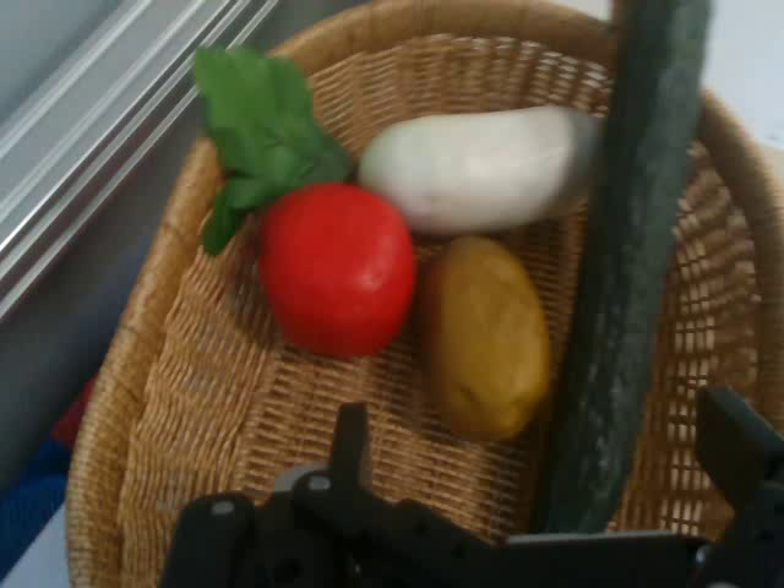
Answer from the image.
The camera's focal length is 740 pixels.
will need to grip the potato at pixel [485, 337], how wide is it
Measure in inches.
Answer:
2.1 in
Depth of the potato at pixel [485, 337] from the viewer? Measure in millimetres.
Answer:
299 mm
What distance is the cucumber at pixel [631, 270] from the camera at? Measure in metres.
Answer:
0.304 m
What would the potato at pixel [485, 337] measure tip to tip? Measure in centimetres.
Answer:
8.9 cm
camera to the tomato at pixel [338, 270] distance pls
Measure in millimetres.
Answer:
299 mm
